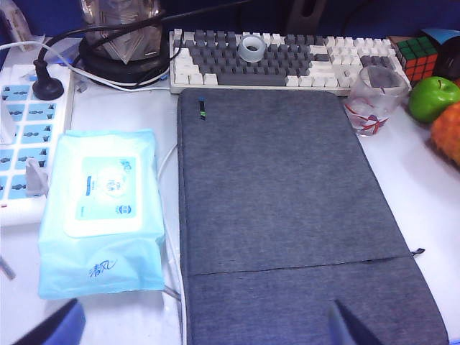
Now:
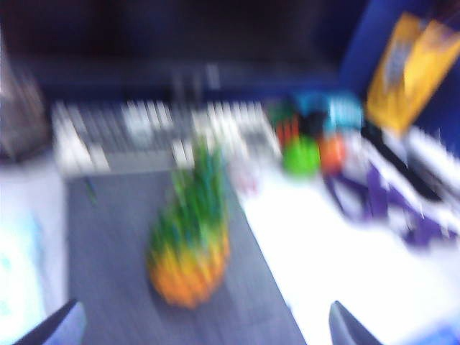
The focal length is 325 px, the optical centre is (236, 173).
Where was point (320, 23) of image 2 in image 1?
out of view
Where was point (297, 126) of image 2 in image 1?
[433, 60]
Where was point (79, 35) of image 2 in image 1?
out of view
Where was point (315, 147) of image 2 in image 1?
[455, 91]
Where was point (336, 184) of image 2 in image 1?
out of view
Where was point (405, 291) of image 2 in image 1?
out of view
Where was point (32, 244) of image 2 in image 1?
[149, 155]
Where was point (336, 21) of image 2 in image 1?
out of view
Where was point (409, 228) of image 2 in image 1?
out of view
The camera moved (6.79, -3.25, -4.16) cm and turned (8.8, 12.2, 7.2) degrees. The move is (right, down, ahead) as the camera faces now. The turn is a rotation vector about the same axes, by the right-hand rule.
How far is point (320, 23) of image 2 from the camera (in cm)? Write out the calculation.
Same point in image 1: out of view, so can't triangulate
Depth by eye ≈ 62.4 cm
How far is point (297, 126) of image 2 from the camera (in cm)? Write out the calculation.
Same point in image 1: (433, 60)
Lens distortion: small
Without the rotation = (433, 60) rotated by (-8.8, -12.2, -7.2) degrees = (332, 105)
Parallax in x = 332 − 297 = 35 px
Pixels from centre = 332 − 236 = 96 px
Depth = (focal length × move right − pixels from centre × move ahead) / parallax = (325 × 6.79 − 96 × (-4.16)) / 35 = (2206.75 − (-399.36)) / 35 = 2606.11 / 35 = 74.5 cm
